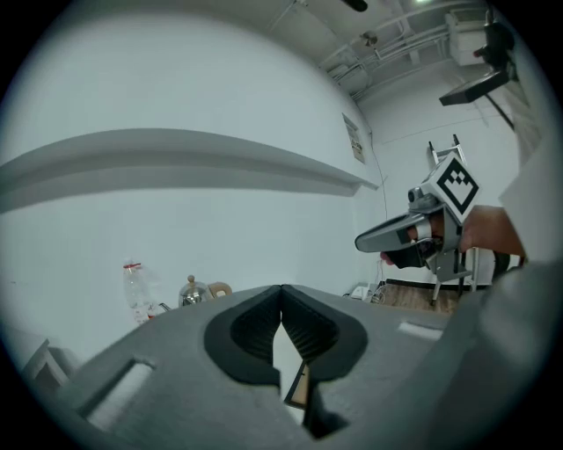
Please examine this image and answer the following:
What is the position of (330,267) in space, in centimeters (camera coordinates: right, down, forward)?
(39.7, 36.1, 102.6)

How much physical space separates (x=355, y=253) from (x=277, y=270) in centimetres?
99.9

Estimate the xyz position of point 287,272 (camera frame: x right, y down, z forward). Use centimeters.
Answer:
(3.2, 29.4, 78.0)

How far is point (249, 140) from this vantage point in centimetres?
49.9

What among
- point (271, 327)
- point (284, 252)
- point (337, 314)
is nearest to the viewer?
point (337, 314)

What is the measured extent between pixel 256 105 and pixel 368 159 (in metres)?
1.503

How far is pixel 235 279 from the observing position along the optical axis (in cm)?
60.3

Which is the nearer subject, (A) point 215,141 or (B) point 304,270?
(A) point 215,141

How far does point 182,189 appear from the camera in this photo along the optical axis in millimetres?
487

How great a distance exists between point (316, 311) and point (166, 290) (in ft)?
2.175

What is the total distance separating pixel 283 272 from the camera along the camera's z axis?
76.6 centimetres

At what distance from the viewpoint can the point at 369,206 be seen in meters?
1.395

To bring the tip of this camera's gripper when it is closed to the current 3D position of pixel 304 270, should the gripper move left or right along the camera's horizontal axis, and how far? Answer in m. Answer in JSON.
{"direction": "right", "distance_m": 0.147}

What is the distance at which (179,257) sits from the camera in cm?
47.2

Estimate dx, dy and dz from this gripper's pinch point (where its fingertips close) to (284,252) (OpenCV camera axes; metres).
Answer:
(0.008, 0.118, 0.665)

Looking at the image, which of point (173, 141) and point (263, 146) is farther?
point (263, 146)

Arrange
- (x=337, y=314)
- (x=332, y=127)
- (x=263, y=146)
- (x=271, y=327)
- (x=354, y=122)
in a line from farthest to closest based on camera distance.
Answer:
(x=354, y=122)
(x=332, y=127)
(x=263, y=146)
(x=271, y=327)
(x=337, y=314)

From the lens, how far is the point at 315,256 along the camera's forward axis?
3.049ft

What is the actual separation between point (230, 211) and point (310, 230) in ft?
1.806

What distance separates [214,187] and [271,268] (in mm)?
514

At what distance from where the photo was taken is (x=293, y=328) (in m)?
0.086

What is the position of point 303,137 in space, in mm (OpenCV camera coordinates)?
(124, -510, 697)

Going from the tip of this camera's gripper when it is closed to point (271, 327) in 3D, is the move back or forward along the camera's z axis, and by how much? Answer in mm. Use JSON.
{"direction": "back", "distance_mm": 20}

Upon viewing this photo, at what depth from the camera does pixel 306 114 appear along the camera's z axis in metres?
0.747

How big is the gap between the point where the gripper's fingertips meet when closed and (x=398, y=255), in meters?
0.180

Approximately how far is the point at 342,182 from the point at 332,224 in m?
0.475

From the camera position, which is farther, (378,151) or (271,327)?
(378,151)
